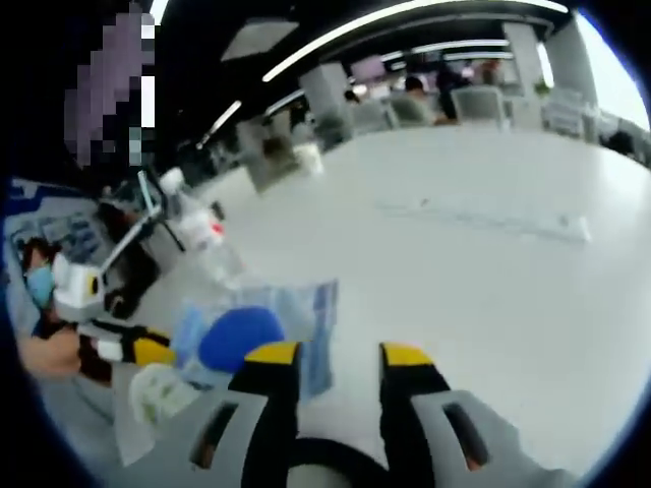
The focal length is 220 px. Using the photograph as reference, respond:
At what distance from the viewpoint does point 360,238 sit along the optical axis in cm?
26.7

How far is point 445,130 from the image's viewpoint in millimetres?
585

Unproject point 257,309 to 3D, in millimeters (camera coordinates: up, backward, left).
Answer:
(-61, -202, 78)

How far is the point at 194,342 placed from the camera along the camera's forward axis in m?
0.197

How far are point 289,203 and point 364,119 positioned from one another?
250.2cm

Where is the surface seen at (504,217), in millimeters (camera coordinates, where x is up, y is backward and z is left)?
(38, -198, -202)

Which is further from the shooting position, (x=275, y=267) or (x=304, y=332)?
(x=275, y=267)

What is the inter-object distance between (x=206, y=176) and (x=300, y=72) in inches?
122.49

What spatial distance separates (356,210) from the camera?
0.326 meters

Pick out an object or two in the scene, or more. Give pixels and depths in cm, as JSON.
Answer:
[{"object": "packet", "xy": [300, 310], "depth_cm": 18.6}]

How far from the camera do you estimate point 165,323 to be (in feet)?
0.869

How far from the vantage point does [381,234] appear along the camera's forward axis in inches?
10.12

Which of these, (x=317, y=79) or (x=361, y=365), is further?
(x=317, y=79)

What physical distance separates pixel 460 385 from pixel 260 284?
0.241 meters

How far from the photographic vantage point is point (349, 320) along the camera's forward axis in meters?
0.177

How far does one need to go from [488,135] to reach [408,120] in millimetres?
1830

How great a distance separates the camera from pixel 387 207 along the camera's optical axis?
0.991ft
